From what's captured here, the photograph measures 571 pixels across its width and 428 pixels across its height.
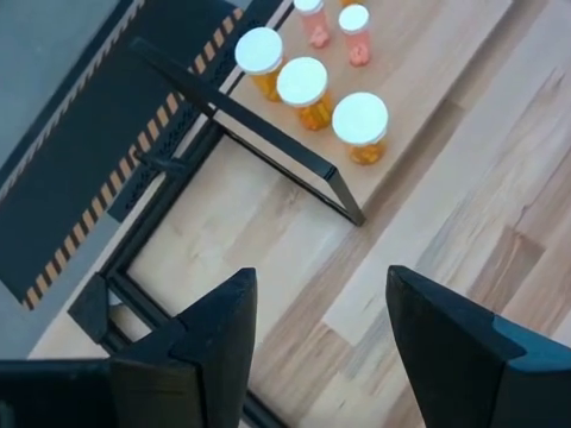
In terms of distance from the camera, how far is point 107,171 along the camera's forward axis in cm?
154.3

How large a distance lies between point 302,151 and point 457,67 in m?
0.222

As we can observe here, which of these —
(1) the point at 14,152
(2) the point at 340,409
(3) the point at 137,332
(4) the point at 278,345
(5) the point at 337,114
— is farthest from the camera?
(1) the point at 14,152

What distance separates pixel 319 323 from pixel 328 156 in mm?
173

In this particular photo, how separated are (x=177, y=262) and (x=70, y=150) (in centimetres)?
144.3

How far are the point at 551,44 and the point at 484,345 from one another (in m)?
0.456

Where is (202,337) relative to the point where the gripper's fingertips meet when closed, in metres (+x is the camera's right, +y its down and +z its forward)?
(-0.024, 0.001, -0.044)

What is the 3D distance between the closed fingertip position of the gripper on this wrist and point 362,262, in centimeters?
30.2

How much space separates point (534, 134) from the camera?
0.382 meters

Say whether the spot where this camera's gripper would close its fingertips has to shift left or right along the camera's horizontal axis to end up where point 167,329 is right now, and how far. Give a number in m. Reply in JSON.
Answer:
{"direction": "left", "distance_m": 0.031}

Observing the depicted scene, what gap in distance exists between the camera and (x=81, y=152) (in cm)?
160.4

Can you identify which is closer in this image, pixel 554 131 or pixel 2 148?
pixel 554 131

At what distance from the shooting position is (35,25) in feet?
6.092

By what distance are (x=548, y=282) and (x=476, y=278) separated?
62mm

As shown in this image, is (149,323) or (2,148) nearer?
(149,323)

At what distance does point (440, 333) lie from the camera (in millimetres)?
75

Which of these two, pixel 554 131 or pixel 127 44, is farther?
pixel 127 44

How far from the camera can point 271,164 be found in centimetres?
42.9

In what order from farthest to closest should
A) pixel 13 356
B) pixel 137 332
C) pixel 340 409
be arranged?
1. pixel 13 356
2. pixel 137 332
3. pixel 340 409

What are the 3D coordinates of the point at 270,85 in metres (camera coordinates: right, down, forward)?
(-0.015, -0.126, 0.378)

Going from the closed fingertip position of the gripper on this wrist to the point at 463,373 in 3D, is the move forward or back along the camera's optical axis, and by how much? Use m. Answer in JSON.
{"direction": "back", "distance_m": 0.041}

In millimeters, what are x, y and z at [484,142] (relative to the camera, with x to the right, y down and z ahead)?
(205, -74, 394)

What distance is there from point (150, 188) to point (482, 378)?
46.7 cm

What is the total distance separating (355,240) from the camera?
16.07 inches

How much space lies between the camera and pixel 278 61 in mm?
353

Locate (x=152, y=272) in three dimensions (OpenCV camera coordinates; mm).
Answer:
(-161, 71, 465)

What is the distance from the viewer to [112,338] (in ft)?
1.454
